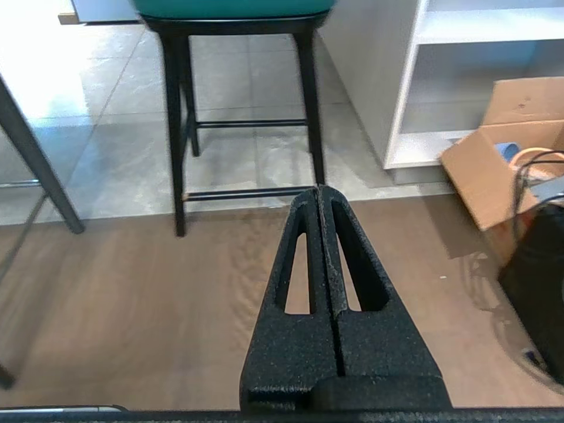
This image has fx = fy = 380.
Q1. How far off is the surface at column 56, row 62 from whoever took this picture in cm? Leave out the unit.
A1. 193.5

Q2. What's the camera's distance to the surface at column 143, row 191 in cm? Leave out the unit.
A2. 119.3

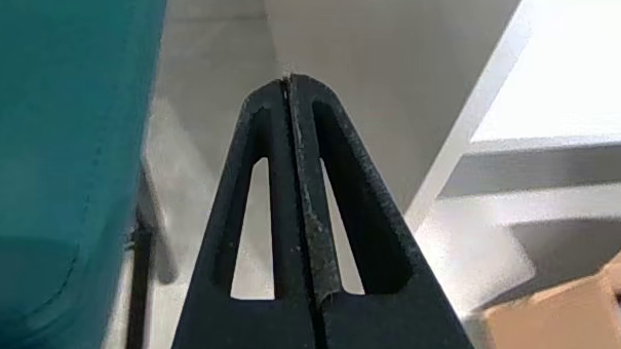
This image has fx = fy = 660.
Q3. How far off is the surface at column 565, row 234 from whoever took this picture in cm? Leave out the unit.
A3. 84.9

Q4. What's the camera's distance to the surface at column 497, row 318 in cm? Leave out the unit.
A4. 74.3

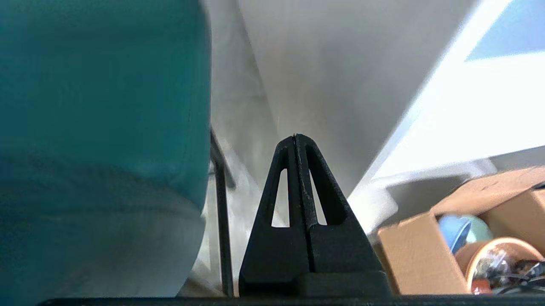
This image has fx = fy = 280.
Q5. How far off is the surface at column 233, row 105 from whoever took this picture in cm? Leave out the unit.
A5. 104.0

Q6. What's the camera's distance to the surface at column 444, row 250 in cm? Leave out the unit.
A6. 54.7

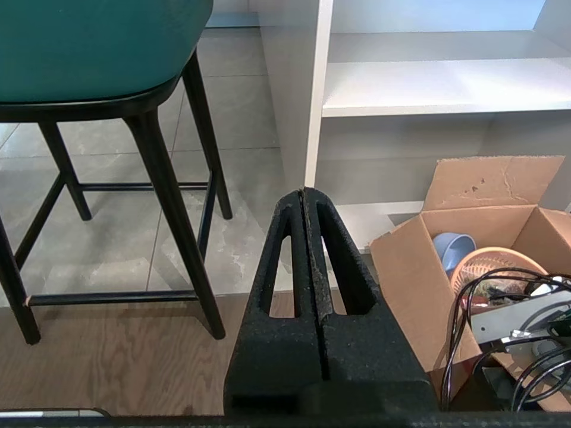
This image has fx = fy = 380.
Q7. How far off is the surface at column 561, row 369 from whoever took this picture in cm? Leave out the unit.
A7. 48.6

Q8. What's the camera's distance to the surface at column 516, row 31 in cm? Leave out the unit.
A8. 89.9

